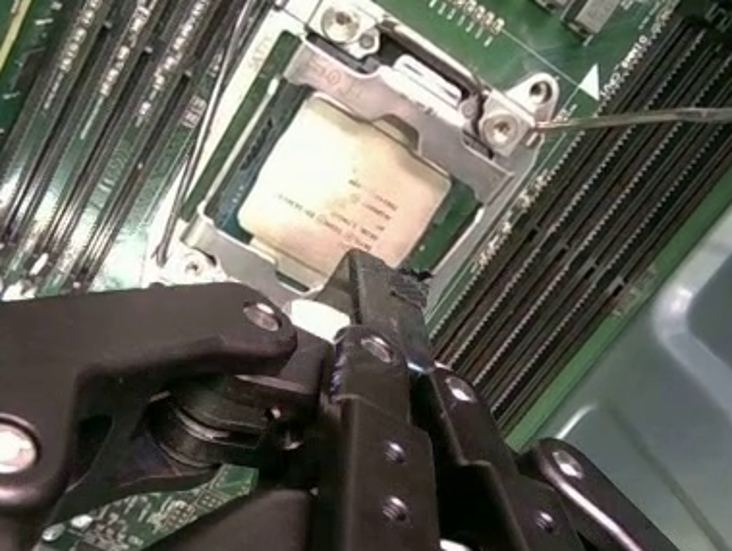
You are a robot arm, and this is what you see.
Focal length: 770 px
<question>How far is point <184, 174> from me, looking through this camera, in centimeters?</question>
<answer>Around 18.9 cm</answer>
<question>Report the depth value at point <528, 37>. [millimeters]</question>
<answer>Around 189 mm</answer>
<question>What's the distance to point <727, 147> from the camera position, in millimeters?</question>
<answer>Around 202 mm</answer>
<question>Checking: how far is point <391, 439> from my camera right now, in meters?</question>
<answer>Around 0.096 m</answer>
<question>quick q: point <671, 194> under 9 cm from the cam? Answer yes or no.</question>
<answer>No</answer>
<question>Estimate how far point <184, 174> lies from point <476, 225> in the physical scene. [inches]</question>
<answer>Around 3.0 in</answer>
